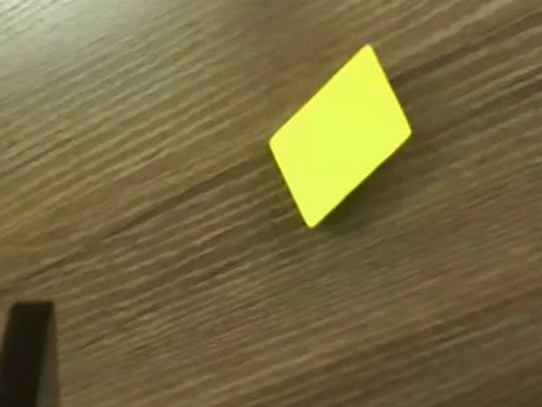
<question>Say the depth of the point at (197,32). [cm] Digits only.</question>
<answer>31.8</answer>
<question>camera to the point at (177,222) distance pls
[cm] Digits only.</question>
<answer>32.4</answer>
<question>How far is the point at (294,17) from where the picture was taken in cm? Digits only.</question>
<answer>31.6</answer>
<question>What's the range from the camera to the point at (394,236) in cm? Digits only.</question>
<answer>32.0</answer>
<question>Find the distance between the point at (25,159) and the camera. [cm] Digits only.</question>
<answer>32.5</answer>
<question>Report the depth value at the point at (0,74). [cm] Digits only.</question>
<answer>32.3</answer>
